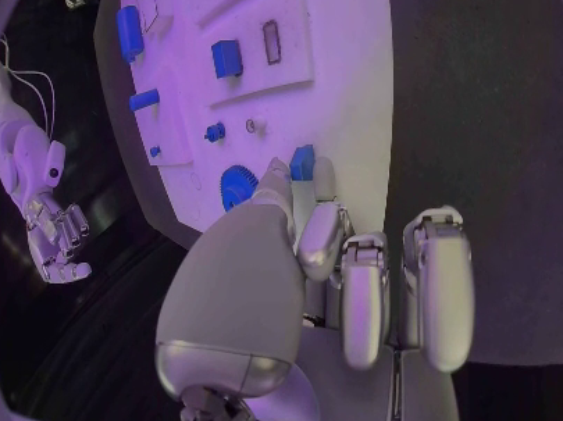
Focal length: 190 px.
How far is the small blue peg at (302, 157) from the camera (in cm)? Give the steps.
Real span ≈ 2.4 cm
Edges: (302, 146), (302, 179)
Span in pixels = 179 - 146 = 33 px
Distance from the camera = focal length * real span / span in pixels = 190 * 2.4 / 33 = 13.8 cm
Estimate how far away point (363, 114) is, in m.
0.119
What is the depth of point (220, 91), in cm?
15.4
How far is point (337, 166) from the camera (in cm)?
14.5
